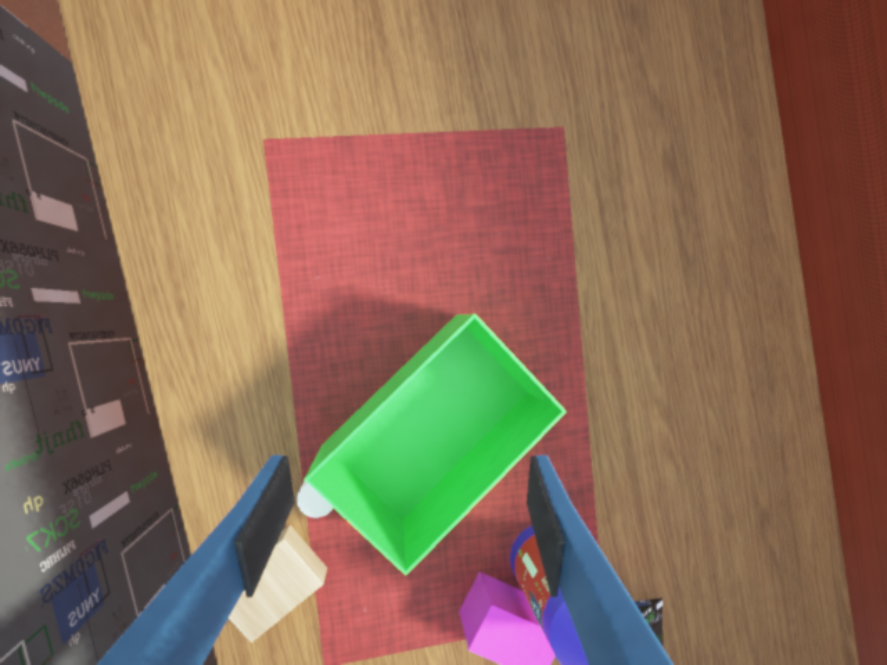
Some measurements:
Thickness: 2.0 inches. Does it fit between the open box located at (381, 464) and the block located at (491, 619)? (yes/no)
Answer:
yes
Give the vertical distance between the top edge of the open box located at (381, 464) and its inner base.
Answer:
3.2 inches
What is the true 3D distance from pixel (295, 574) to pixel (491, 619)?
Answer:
6.7 inches
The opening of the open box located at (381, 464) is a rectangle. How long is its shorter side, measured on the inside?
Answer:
3.9 inches
